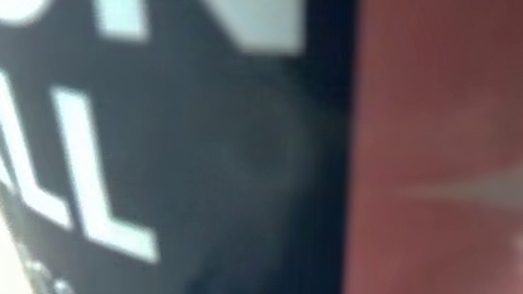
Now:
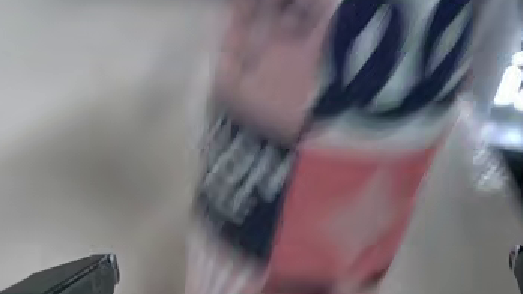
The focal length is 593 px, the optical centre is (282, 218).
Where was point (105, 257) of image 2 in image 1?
on the gripper
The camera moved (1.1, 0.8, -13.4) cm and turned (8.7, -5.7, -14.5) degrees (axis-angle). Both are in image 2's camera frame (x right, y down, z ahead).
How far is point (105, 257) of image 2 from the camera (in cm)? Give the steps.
In image 1: it moves with the camera, so can't triangulate
Estimated depth ≈ 9.9 cm
